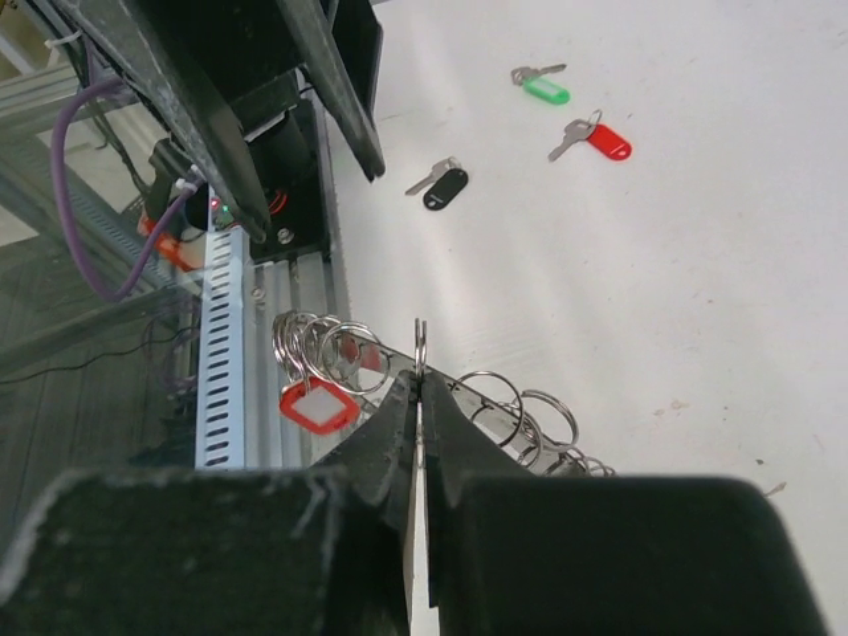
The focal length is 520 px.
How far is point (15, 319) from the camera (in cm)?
85.2
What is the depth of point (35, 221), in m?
0.79
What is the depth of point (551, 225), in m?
0.41
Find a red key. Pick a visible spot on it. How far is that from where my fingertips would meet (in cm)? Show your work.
Where the fingertips would meet: pixel (420, 382), depth ~ 14.9 cm
Red key: pixel (604, 138), depth ~ 44.1 cm
Forward = object depth - fingertip depth = 44.1 - 14.9 = 29.2 cm
Right of the fingertips ~ 15.5 cm
Down from the fingertips ~ -17.5 cm
Straight-line distance = sqrt(forward**2 + right**2 + down**2) = sqrt(29.2**2 + 15.5**2 + (-17.5)**2) = 37.4 cm
